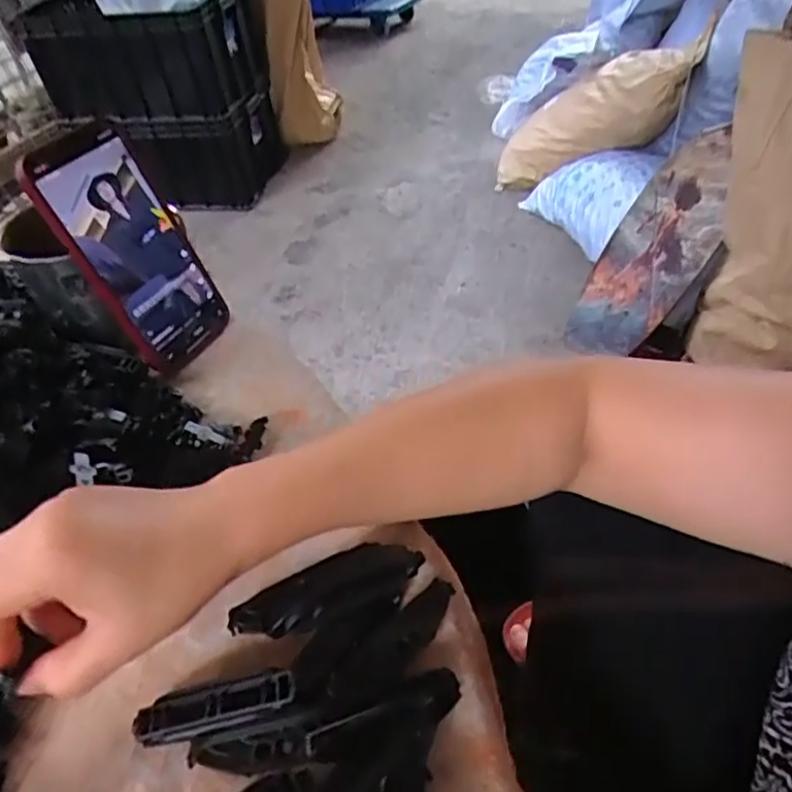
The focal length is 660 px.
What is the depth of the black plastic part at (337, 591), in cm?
31.7
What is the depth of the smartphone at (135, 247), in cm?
43.5
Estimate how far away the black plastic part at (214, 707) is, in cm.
28.8
